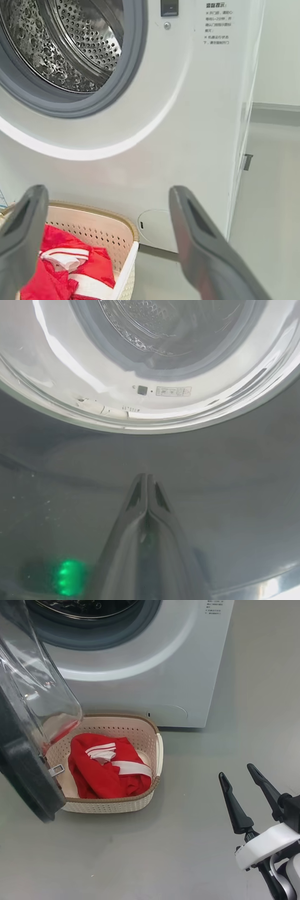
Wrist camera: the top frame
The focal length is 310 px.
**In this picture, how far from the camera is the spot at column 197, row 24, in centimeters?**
~40.3 cm

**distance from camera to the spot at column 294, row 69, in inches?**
~39.1 in

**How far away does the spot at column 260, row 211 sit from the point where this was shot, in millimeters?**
~779 mm

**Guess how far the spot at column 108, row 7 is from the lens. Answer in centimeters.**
~76.3 cm

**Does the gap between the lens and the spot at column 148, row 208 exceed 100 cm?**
no

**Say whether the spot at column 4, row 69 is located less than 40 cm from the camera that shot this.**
no

